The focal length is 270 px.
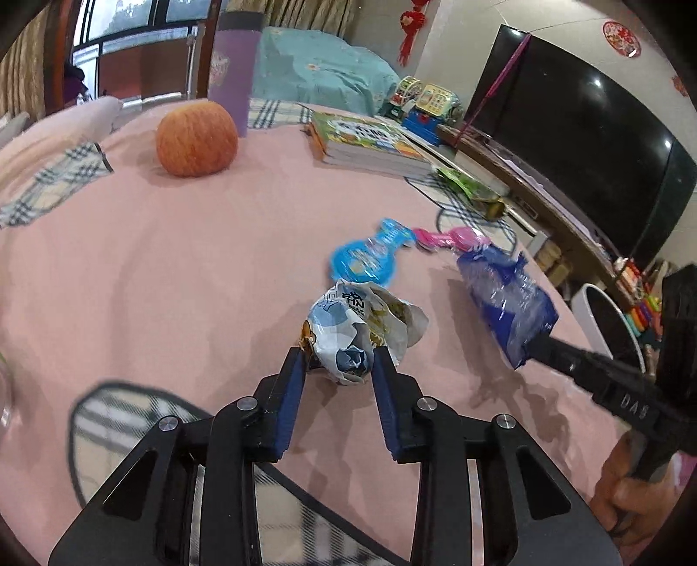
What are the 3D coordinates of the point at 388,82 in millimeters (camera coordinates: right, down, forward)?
(329, -1260, 1292)

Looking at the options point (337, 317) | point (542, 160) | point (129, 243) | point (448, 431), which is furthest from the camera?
point (542, 160)

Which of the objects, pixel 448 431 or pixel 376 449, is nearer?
pixel 448 431

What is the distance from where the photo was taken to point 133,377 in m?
0.107

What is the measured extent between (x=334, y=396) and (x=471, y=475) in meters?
0.092

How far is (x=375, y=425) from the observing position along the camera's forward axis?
0.128 metres

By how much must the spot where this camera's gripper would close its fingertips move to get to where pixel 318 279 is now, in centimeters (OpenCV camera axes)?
(-1.2, -3.9, 5.6)

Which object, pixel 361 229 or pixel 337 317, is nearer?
pixel 337 317

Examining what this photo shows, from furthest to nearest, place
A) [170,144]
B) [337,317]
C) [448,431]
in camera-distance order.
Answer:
[170,144]
[337,317]
[448,431]

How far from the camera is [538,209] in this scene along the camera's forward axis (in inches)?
34.12

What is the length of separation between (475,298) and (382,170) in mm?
232

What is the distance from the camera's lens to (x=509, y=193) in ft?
3.351

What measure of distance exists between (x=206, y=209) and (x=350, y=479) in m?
0.222

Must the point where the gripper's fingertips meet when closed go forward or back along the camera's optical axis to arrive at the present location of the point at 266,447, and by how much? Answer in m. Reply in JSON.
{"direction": "back", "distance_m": 0.068}

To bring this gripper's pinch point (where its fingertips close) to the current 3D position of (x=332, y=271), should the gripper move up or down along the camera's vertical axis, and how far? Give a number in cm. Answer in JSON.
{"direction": "up", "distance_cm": 4.5}

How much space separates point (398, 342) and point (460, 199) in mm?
312

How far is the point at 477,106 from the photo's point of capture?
3.321 ft

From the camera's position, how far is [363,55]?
4.326 feet

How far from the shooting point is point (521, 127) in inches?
35.63

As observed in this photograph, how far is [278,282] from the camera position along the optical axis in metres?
0.176

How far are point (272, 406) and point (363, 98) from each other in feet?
5.663

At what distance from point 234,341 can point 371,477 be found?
10.4cm

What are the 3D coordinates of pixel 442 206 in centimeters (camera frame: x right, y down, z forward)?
(13.7, -10.2, 31.6)

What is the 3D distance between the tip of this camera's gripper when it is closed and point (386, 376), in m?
0.043

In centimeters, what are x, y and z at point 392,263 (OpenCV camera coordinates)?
(4.3, -1.7, 20.2)

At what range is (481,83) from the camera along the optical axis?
0.935m

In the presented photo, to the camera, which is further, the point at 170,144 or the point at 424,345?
the point at 170,144
